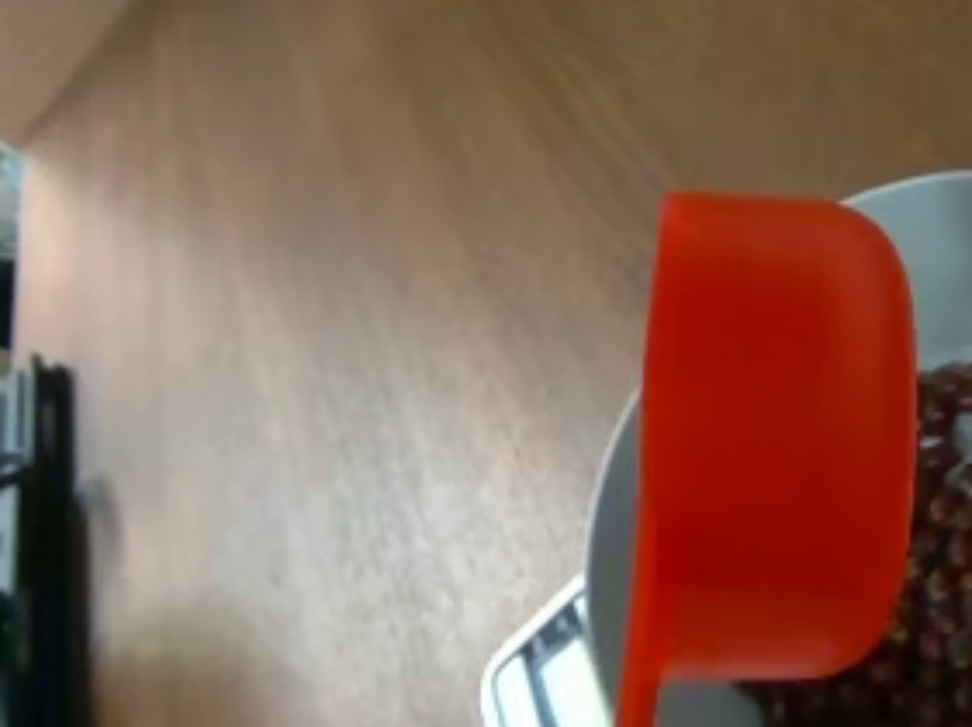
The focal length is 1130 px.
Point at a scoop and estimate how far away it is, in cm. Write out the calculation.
Pixel: (783, 354)
Edge pixels: (641, 499), (906, 520)
Apparent size = √((906 − 641)² + (520 − 499)²) = 266 px
True size ≈ 2.5 cm
Distance from the camera = focal length × true size ÷ apparent size = 1130 × 2.5 ÷ 266 = 10.6 cm
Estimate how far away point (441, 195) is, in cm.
46.6
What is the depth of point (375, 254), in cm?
48.1
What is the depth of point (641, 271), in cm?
36.9
